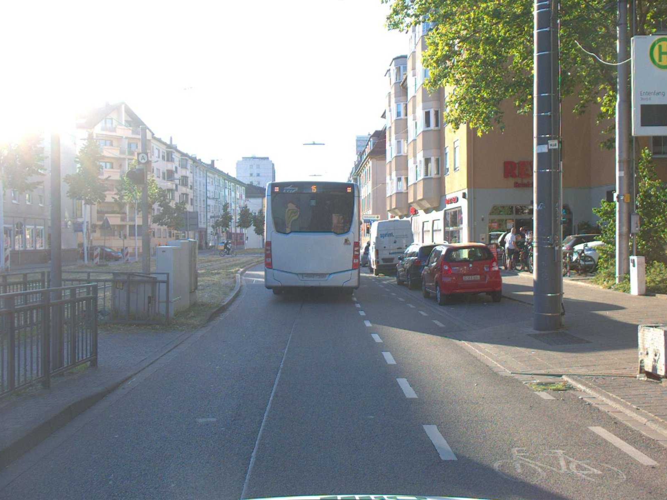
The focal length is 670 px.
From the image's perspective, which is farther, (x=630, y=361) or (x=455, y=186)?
(x=455, y=186)

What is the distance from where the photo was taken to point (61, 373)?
6.92m

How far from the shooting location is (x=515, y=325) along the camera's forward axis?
12128 mm

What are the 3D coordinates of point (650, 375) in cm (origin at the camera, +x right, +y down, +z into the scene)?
(353, 133, 749)

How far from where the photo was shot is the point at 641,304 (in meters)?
13.8

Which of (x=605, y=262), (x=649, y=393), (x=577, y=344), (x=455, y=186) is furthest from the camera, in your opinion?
(x=455, y=186)

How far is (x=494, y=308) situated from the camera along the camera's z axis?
15029 mm

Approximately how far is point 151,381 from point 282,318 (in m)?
6.34

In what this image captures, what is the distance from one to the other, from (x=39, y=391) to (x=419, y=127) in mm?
38132

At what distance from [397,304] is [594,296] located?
15.6 feet

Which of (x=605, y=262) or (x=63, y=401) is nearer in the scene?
(x=63, y=401)

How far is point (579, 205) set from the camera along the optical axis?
3463 cm

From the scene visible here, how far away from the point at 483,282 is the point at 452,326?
14.1 ft

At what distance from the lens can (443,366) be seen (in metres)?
8.54

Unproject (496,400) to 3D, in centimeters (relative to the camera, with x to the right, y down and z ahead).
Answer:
(164, 145, 679)

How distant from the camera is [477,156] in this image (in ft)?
113

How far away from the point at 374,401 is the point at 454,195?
3158 cm

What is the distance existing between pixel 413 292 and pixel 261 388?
46.9 ft

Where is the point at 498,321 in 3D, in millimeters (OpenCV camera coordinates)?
(3168, 1310, 12876)

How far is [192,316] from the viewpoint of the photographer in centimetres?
1301

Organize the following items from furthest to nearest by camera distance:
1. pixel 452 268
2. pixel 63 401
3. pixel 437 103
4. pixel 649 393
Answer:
pixel 437 103 > pixel 452 268 > pixel 649 393 > pixel 63 401

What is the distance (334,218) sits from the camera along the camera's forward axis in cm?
1731

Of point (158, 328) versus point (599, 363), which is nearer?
point (599, 363)
